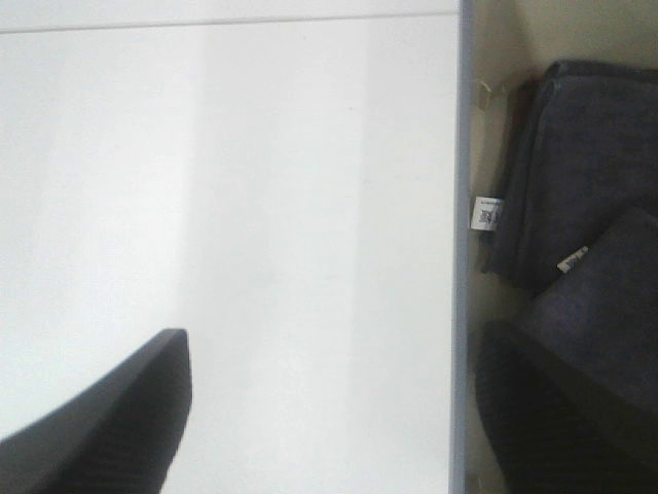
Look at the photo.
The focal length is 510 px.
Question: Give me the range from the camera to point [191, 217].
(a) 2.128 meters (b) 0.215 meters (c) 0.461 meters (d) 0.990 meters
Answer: (c) 0.461 meters

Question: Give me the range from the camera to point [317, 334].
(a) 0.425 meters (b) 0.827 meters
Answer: (a) 0.425 meters

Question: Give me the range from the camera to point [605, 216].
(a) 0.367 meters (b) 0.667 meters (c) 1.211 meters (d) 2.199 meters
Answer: (a) 0.367 meters

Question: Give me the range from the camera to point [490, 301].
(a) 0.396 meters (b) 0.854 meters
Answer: (a) 0.396 meters

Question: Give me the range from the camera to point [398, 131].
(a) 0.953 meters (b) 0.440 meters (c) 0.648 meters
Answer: (b) 0.440 meters

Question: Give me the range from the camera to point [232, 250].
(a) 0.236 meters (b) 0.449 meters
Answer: (b) 0.449 meters

